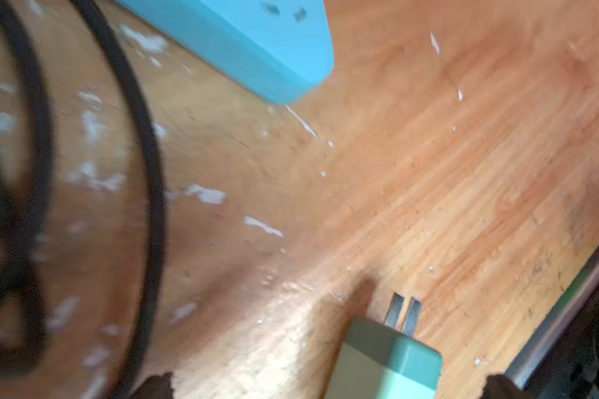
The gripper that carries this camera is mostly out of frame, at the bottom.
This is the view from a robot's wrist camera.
<question>On which side, left or right, of the fingers is the plug?
A. left B. right</question>
<answer>B</answer>
<question>I need the approach-axis distance from the fingertips to the plug.
A. 1 cm B. 2 cm C. 3 cm D. 6 cm</question>
<answer>C</answer>
